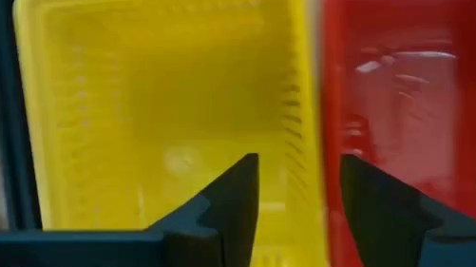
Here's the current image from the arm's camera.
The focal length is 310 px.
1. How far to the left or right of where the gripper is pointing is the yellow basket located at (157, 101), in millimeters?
Best guess: 96 millimeters left.
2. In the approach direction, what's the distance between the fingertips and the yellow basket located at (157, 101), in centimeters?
12.1 centimeters more.
